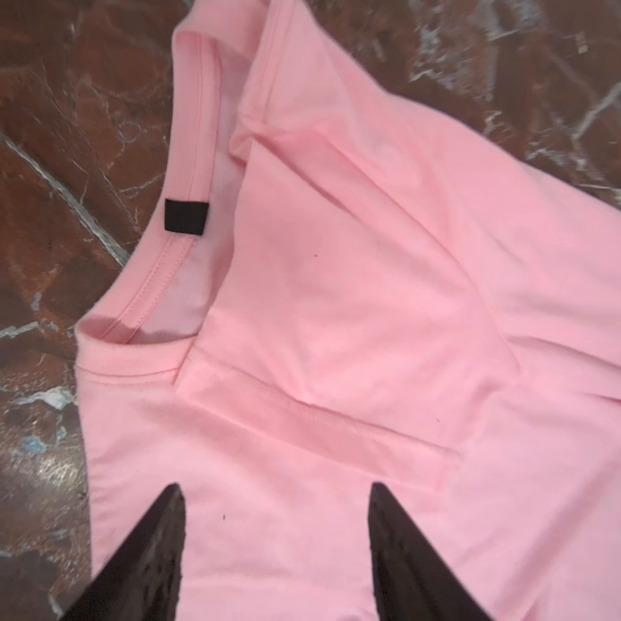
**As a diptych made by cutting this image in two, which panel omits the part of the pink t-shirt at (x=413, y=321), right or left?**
Left.

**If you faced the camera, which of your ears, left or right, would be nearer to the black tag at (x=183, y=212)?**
Right.

